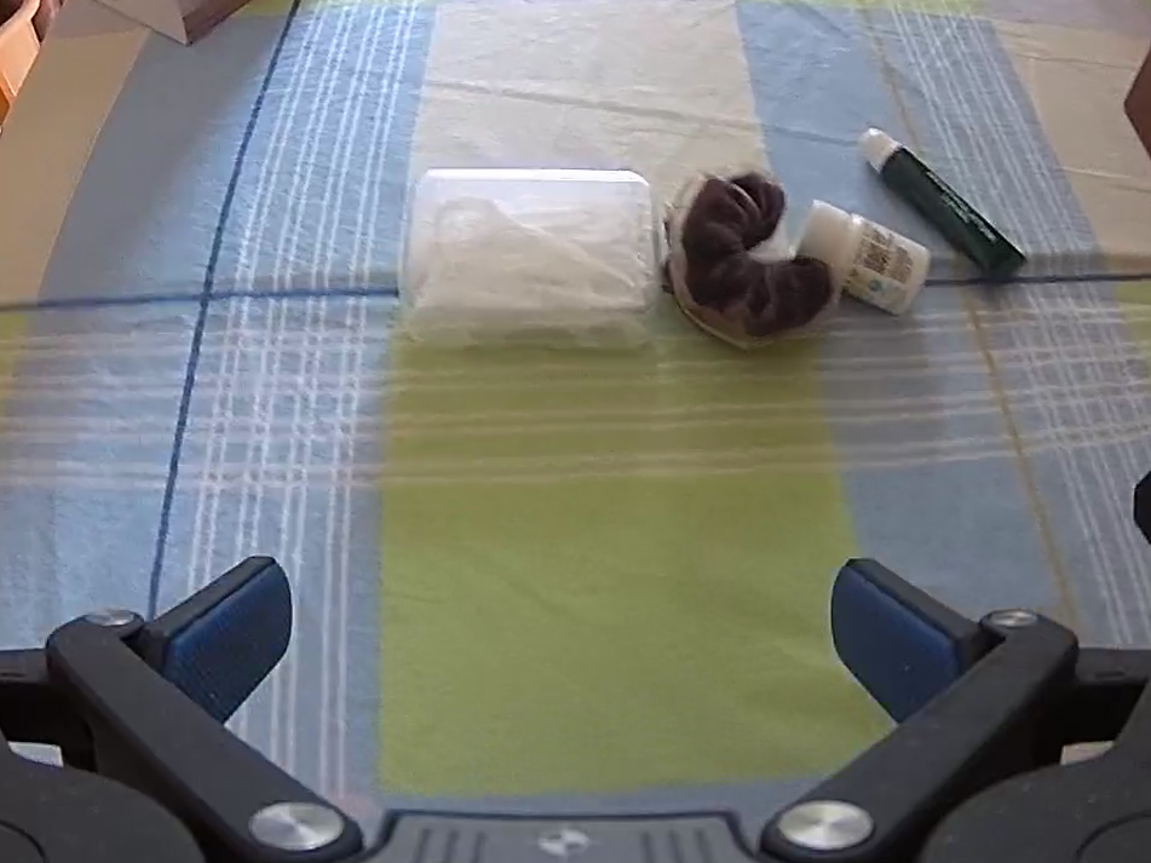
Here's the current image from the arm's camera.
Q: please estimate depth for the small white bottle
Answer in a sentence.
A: That's 29.4 cm.
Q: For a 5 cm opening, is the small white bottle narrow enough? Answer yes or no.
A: Yes
